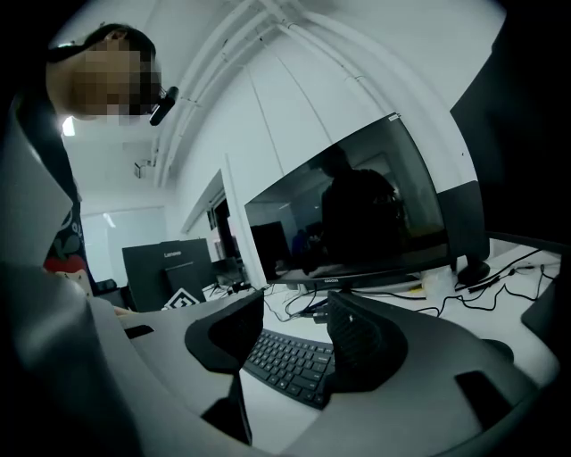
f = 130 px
closest between the surface at (260,277) and the surface at (203,140): the surface at (260,277)
nearer the camera, the surface at (301,204) or the surface at (202,122): the surface at (301,204)
the surface at (301,204) to the surface at (186,158) dist: 2411 mm
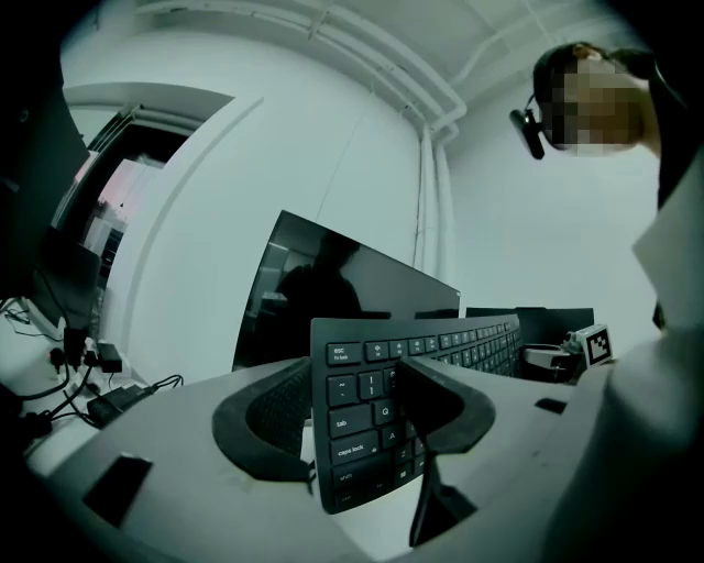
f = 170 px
closest between the surface at (391,353) and the surface at (274,278): the surface at (391,353)
nearer the camera, the surface at (361,296) or the keyboard @ (367,385): the keyboard @ (367,385)
the surface at (361,296) to the keyboard @ (367,385) dist: 265 mm
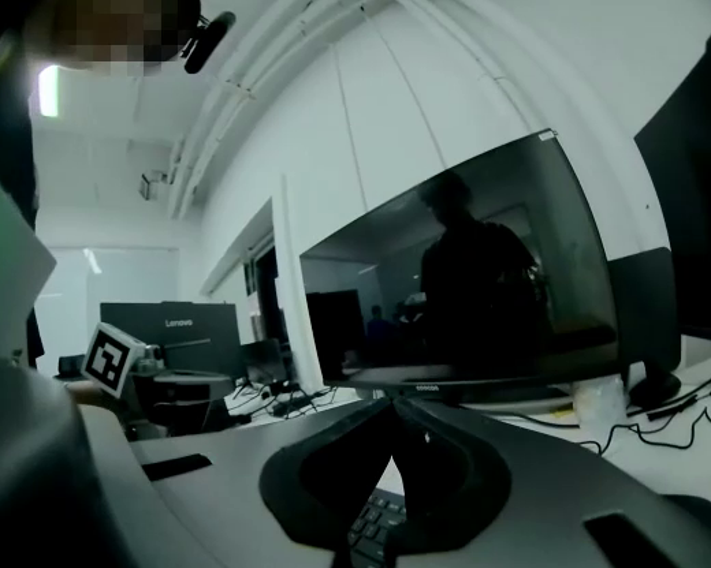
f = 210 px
closest between the surface at (261,161) and the surface at (395,477): the surface at (395,477)
nearer the camera, the surface at (301,134) or the surface at (201,296): the surface at (301,134)
the surface at (322,288) to the surface at (201,296) dist: 2719 mm
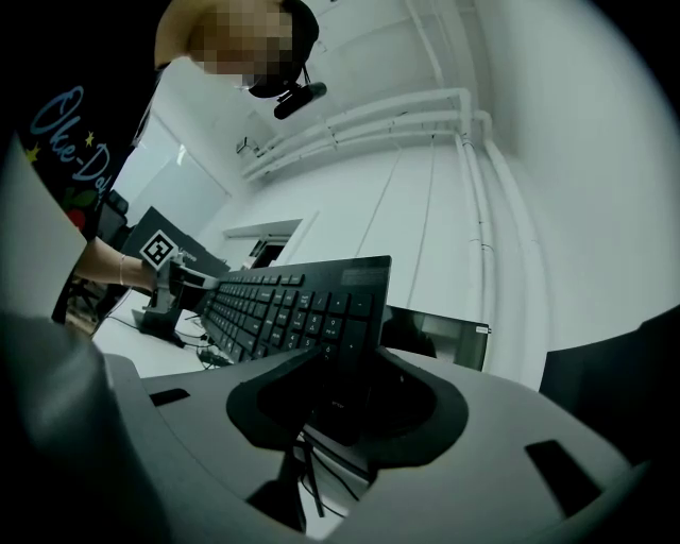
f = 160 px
closest between the surface at (419,258) and the surface at (481,290): the surface at (481,290)
nearer the camera, the surface at (259,147) or the surface at (421,187): the surface at (421,187)
the surface at (396,240) to the surface at (411,140) dist: 1247 mm
